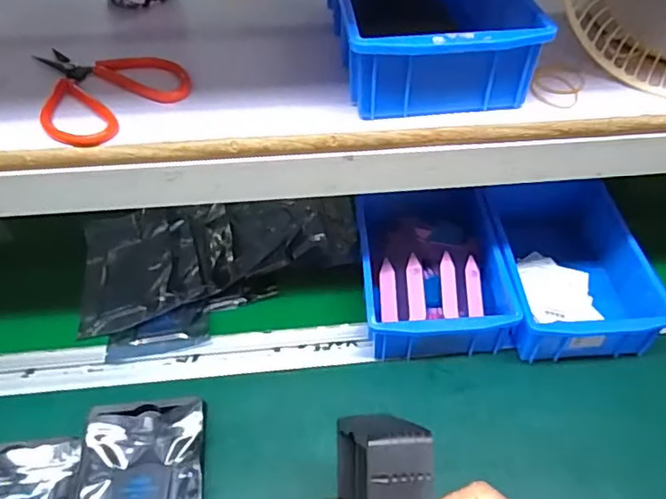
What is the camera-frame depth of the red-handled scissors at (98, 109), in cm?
40.6
